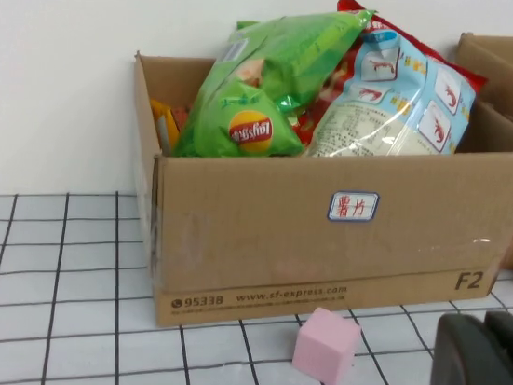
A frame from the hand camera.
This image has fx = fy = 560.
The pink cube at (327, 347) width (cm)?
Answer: 4.3 centimetres
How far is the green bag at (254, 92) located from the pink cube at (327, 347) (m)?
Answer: 0.186 metres
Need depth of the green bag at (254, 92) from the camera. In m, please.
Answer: 0.395 metres
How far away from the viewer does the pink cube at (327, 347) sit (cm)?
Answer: 39.6 centimetres
